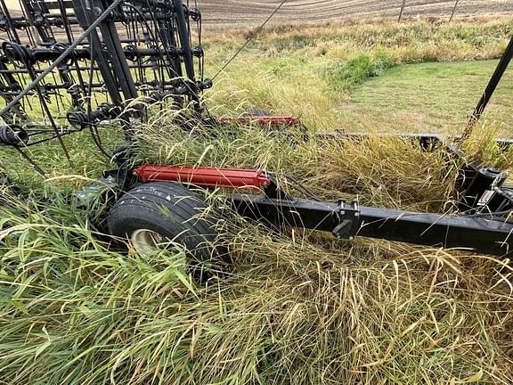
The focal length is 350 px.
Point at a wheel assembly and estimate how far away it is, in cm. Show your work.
Pixel: (169, 224)
Opposite edges: (118, 200), (225, 251)
Apparent size = sqrt((225 - 118)**2 + (251 - 200)**2) = 119 px
True size ~ 59.6 cm
Distance = focal length * true size / apparent size = 350 * 59.6 / 119 = 175.3 cm
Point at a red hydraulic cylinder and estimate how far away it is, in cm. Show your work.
Pixel: (203, 176)
Opposite edges: (134, 172), (269, 179)
Apparent size = sqrt((269 - 134)**2 + (179 - 172)**2) = 135 px
True size ~ 71.1 cm
Distance = focal length * true size / apparent size = 350 * 71.1 / 135 = 184.3 cm
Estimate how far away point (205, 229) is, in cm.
177.3
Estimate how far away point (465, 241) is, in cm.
156.4
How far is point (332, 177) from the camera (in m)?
2.324
